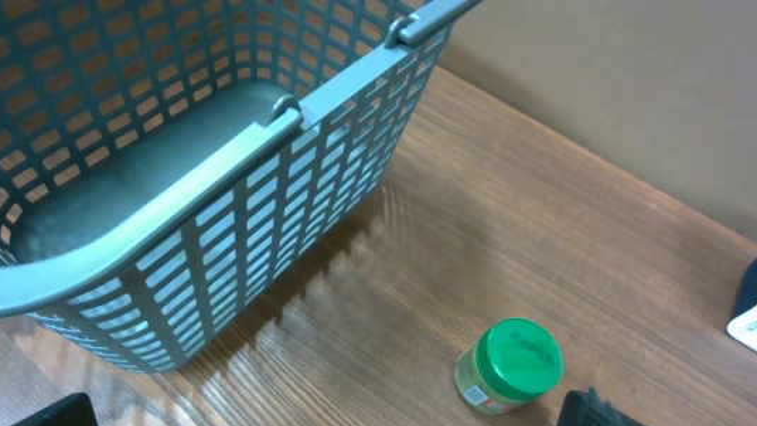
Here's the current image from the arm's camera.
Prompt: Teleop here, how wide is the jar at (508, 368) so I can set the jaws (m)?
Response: approximately 0.063m

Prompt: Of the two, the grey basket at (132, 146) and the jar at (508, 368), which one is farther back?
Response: the grey basket

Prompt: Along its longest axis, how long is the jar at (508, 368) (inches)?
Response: approximately 3.8in

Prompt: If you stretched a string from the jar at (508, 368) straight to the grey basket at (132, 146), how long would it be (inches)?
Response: approximately 18.0in

